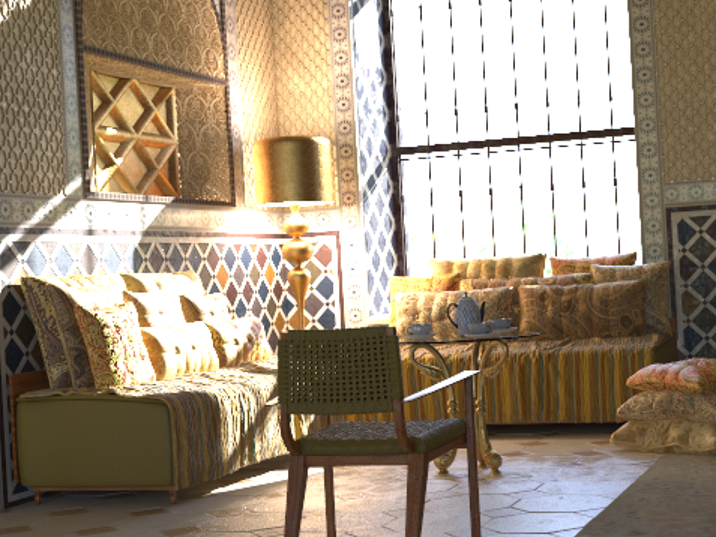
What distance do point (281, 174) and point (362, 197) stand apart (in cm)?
126

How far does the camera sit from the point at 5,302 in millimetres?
9484

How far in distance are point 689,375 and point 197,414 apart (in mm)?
3623

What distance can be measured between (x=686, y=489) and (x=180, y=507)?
3289mm

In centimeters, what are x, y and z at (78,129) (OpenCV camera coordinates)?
(-214, -107, 1042)

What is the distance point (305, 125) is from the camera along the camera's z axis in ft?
44.5

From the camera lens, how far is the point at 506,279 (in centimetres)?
1246

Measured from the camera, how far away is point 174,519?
8.43m

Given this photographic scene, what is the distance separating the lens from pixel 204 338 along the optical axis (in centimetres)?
1048

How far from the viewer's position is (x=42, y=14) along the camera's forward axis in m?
10.1

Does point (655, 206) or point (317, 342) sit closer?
point (317, 342)

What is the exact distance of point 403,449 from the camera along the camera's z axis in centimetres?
646

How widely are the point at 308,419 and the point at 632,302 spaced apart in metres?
3.09

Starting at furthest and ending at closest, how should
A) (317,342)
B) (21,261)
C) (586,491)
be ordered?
(21,261) → (586,491) → (317,342)

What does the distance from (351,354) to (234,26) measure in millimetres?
7125

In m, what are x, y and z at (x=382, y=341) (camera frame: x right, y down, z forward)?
(0.12, 0.35, 6.41)

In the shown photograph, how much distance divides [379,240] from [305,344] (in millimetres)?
7279

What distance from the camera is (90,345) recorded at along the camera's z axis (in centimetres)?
929

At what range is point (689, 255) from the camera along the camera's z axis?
12132mm

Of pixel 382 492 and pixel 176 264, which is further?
pixel 176 264

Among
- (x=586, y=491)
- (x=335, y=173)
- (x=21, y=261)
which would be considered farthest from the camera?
(x=335, y=173)

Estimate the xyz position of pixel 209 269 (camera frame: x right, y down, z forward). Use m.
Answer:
(-1.34, 0.01, 12.20)

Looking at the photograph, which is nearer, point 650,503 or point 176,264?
point 650,503
